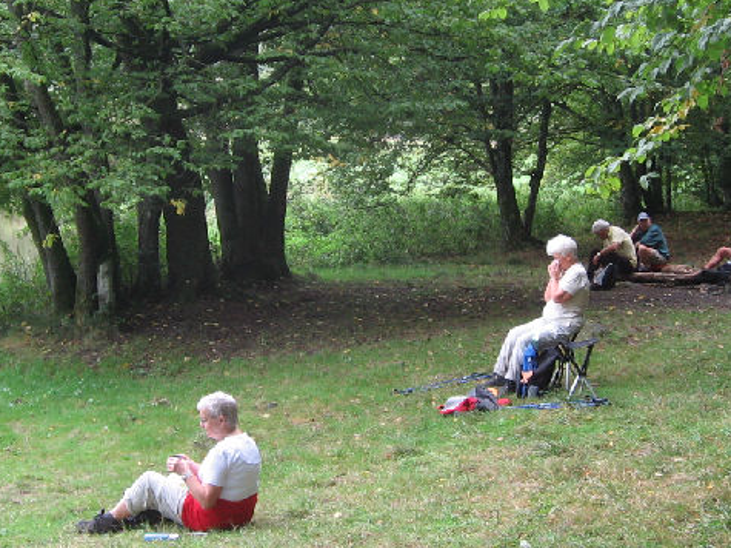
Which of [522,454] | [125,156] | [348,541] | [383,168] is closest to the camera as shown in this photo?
[348,541]

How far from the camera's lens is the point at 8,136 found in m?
12.1

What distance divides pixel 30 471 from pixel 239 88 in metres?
5.46

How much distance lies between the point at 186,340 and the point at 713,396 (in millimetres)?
7615

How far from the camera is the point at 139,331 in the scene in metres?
14.5

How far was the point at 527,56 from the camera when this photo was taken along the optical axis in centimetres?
1298

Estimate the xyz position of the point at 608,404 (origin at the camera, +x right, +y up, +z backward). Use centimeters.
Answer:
(195, -104, -858)

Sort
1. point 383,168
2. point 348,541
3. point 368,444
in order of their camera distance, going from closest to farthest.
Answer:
point 348,541, point 368,444, point 383,168

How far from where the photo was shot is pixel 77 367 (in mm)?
13620

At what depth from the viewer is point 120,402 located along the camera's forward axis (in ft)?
39.4

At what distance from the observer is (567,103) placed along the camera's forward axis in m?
21.2

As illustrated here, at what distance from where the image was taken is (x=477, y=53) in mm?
14022

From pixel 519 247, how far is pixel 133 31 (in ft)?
33.4

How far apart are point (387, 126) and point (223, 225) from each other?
3008mm

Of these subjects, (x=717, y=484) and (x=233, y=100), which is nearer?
(x=717, y=484)

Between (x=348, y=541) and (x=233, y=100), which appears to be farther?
(x=233, y=100)

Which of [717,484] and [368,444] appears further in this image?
[368,444]

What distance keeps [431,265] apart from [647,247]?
5569 mm

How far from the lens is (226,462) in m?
6.08

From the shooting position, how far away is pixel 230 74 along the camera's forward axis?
13.1m

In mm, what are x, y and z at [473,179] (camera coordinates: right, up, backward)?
(2226, 1966, -21955)

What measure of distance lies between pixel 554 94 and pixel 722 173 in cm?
629

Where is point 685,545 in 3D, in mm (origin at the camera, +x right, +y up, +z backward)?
(1495, -1267, -5036)
